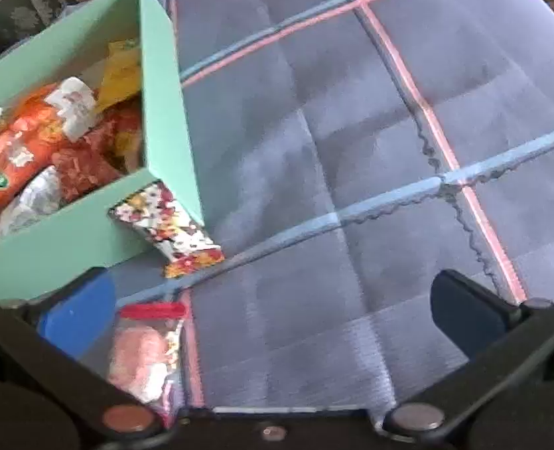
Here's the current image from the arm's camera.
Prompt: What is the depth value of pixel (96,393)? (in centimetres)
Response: roughly 6.2 centimetres

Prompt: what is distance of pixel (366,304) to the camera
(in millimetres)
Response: roughly 218 millimetres

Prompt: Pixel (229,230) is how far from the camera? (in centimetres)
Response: roughly 27.1 centimetres

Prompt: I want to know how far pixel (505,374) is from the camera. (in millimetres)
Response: roughly 65 millimetres

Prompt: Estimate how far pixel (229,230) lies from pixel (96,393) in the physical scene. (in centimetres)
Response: roughly 21.0 centimetres

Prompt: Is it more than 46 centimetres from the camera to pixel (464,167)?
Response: nope

